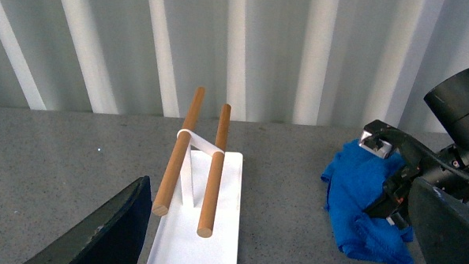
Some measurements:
[request] How far are the pincers' tips from the towel at [356, 174]? Measure in cm. Reply in plain English.
[reply] 36.7 cm, roughly.
